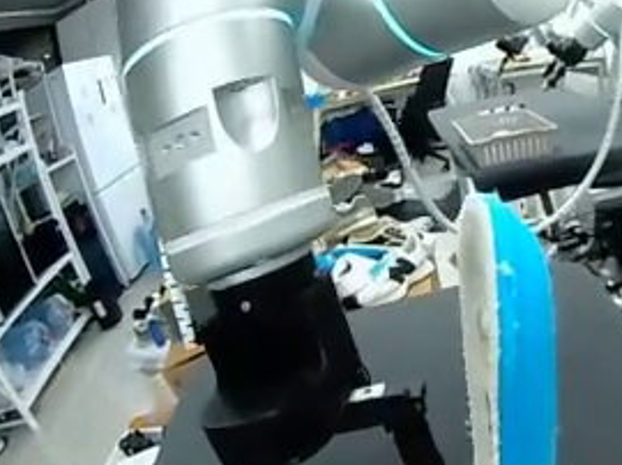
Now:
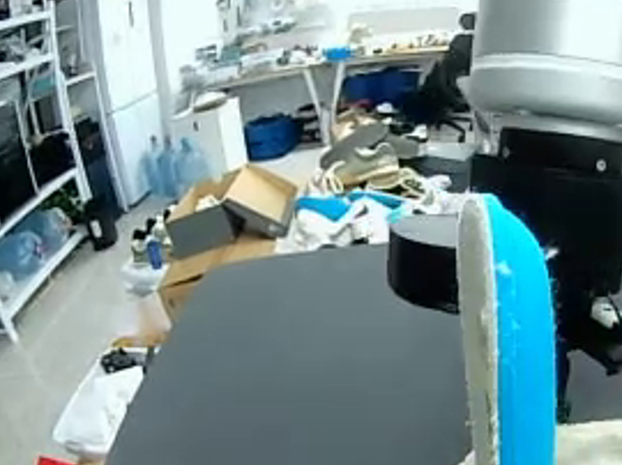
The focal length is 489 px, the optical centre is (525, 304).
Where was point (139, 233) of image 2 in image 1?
[139, 312]
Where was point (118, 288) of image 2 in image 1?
[128, 369]
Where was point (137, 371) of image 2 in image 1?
[154, 450]
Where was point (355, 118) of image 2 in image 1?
[338, 162]
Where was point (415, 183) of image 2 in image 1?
[396, 230]
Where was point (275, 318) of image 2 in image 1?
hidden
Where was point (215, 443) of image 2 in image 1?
out of view
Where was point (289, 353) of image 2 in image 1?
hidden
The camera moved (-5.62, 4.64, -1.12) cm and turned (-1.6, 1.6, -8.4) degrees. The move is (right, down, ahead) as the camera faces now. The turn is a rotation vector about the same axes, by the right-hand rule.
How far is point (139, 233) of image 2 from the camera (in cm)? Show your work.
Match in image 1: (139, 312)
Lens distortion: too large to triangulate
Depth ≈ 154.0 cm
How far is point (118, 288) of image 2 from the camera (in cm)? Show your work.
Match in image 1: (128, 369)
Lens distortion: too large to triangulate
Depth ≈ 198.6 cm
